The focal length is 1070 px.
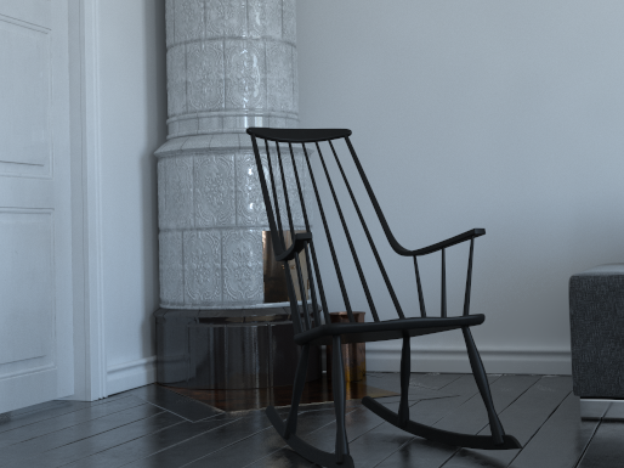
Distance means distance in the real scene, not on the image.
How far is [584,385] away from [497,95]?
1683 mm

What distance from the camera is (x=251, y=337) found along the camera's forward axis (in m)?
4.54

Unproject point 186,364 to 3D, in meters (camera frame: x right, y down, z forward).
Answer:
(-0.54, 0.55, 4.59)

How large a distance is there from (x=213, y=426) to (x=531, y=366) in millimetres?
1704

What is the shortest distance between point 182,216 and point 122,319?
508 mm

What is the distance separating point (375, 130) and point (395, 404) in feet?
4.89

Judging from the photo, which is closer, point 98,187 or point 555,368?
point 98,187

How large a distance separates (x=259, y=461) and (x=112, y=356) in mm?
1626

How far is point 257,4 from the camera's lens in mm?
4644

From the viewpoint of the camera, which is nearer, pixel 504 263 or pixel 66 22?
pixel 66 22

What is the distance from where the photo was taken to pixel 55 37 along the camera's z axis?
4.26 meters

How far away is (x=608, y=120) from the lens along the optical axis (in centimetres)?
465

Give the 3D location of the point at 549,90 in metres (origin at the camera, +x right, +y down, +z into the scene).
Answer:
(1.05, -0.64, 4.74)

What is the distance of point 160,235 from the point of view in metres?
4.79

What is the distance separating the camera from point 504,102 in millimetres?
4809

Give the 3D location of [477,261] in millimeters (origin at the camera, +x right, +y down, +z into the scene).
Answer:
(749, 124, 4855)

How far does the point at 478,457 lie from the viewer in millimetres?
3031

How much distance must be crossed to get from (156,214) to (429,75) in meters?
1.41

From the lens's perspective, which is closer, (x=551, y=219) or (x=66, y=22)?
(x=66, y=22)

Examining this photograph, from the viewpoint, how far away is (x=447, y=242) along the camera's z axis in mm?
3232

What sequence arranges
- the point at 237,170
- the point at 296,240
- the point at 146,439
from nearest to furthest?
the point at 296,240 → the point at 146,439 → the point at 237,170

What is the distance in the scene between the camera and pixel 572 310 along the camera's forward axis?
358cm

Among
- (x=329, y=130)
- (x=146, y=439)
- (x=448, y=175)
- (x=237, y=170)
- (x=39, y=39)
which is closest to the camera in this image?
(x=146, y=439)
